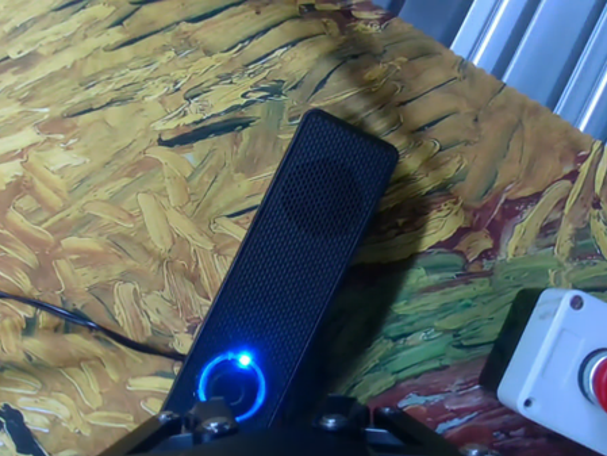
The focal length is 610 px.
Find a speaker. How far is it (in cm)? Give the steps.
Location: (250, 347)
Edge pixels: (236, 256), (330, 302)
Size in pixels = sqrt((330 - 236)**2 + (302 - 256)**2) = 105 px
True size ~ 5.7 cm
Distance = focal length * true size / size in pixels = 610 * 5.7 / 105 = 33.1 cm
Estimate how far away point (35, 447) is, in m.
0.377
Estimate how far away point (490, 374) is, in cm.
36.9
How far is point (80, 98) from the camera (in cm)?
38.9
